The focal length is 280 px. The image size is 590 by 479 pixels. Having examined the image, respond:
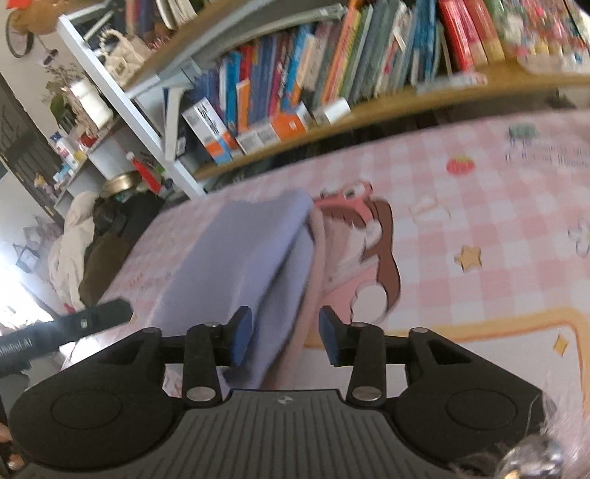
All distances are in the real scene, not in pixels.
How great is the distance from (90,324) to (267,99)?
508mm

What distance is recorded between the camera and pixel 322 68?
0.447m

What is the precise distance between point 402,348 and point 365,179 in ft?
1.013

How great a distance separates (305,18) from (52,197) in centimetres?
237.3

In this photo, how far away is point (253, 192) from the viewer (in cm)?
50.8

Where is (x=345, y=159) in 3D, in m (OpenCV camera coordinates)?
(0.080, -0.125, 0.426)

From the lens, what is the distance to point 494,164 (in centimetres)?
25.9

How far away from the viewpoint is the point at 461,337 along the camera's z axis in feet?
0.554

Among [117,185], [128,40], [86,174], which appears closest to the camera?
[128,40]

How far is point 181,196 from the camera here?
797 millimetres

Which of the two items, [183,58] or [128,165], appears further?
[128,165]

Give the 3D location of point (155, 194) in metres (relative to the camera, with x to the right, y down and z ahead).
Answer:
(-0.427, -0.139, 0.781)

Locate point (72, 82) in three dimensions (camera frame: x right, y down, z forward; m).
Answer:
(-0.572, -0.418, 0.471)

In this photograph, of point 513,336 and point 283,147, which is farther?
point 283,147

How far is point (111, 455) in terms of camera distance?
0.100 ft

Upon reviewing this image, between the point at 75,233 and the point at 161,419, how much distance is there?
0.922 m

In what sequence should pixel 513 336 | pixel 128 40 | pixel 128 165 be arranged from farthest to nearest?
1. pixel 128 165
2. pixel 128 40
3. pixel 513 336

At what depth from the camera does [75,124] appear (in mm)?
914

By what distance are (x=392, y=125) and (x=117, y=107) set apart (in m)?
0.633

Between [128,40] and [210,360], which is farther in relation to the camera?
[128,40]

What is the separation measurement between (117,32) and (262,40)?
33.3 centimetres

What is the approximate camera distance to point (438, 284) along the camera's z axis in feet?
0.686

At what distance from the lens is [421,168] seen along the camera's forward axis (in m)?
0.322
